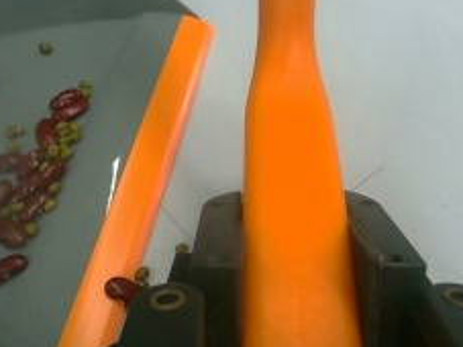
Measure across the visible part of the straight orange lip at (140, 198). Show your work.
True size ≈ 1.9 cm
Edge pixels: (116, 189), (160, 206)
Apparent size = sqrt((160 - 116)^2 + (206 - 189)^2) = 47 px
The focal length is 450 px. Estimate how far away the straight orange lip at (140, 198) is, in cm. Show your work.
Depth = focal length * true size / apparent size = 450 * 1.9 / 47 = 18.2 cm
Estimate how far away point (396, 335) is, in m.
0.078
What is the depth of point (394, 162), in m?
0.191
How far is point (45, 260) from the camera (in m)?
0.166
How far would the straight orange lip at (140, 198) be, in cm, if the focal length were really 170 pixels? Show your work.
Depth = focal length * true size / apparent size = 170 * 1.9 / 47 = 6.9 cm
